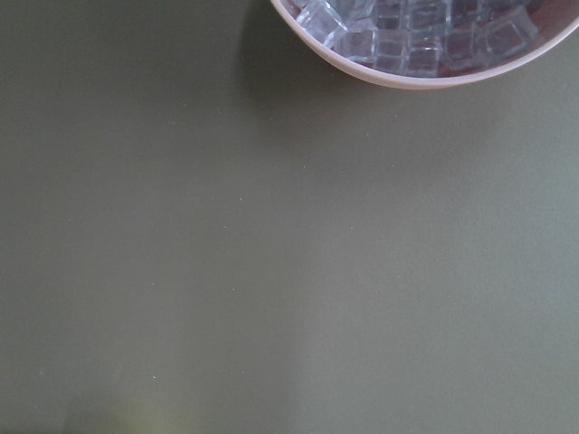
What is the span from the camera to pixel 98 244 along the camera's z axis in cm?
32.8

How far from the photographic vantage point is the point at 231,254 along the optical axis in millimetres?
320

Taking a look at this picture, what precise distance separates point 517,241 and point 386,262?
9.4cm

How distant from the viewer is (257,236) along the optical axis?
318 mm

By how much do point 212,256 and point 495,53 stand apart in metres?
0.231

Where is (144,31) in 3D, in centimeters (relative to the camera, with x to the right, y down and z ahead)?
(-11.2, -14.1, 31.9)

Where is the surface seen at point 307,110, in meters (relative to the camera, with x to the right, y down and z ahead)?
(0.012, -0.078, 0.311)

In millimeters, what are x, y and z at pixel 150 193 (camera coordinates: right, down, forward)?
(-108, -18, 323)

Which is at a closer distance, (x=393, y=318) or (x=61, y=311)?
(x=393, y=318)

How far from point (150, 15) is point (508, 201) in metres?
0.300

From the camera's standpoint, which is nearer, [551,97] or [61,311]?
[551,97]

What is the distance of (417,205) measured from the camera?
306 mm

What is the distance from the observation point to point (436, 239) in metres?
0.306

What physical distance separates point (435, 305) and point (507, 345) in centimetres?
5.9

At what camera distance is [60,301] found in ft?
1.091

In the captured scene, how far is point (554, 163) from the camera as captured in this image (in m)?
0.297

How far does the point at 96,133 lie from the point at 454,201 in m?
0.276

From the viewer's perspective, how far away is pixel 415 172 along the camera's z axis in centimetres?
30.6

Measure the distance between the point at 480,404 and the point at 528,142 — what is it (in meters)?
0.194

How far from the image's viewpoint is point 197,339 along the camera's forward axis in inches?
12.77
